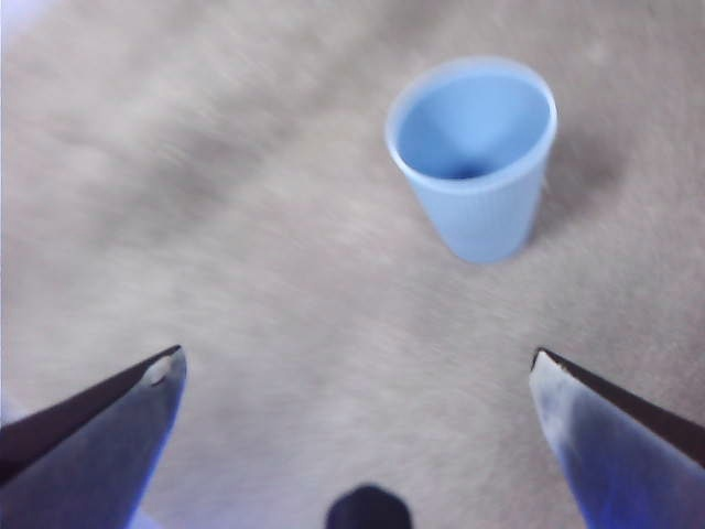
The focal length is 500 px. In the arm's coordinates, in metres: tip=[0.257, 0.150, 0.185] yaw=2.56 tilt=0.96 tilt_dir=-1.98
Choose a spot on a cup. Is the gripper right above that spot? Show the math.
Cup: at (470, 129)
Spot straight below the gripper: (434, 474)
Offset right in the image ≈ 0.044 m
Offset up in the image ≈ 0.182 m
Image right, in the arm's axes = (cos(yaw), sin(yaw)) = (cos(2.56), sin(2.56)) = (-0.836, 0.549)
Image up, in the arm's axes = (-sin(yaw), cos(yaw)) = (-0.549, -0.836)
Move = offset right × image right + offset up × image up = 0.044 × (-0.836, 0.549) + 0.182 × (-0.549, -0.836) = (-0.137, -0.128) m
New position = tip + move = (0.257, 0.150) + (-0.137, -0.128) = (0.120, 0.022) m
Length of the move = √((-0.137)² + (-0.128)²) = 0.187 m
Lined up (within 0.02 m)? 0.187 ≥ 0.02, so no
